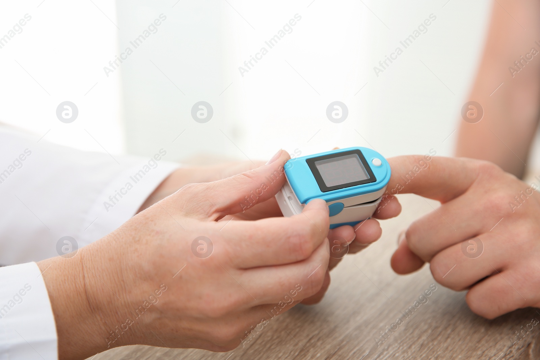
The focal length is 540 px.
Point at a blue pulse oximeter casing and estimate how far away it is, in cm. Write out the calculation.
Pixel: (336, 184)
Edges: (276, 194), (388, 178)
Apparent size = √((388 - 276)² + (194 - 178)²) = 113 px
Physical size ≈ 5.6 cm
Depth = focal length · physical size / apparent size = 540 · 5.6 / 113 = 26.8 cm
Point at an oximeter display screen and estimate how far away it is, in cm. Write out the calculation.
Pixel: (341, 170)
Edges: (309, 169), (372, 171)
Apparent size = √((372 - 309)² + (171 - 169)²) = 63 px
Physical size ≈ 3.1 cm
Depth = focal length · physical size / apparent size = 540 · 3.1 / 63 = 26.6 cm
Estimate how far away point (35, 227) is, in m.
0.30
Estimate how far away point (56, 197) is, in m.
0.31
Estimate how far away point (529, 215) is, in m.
0.28
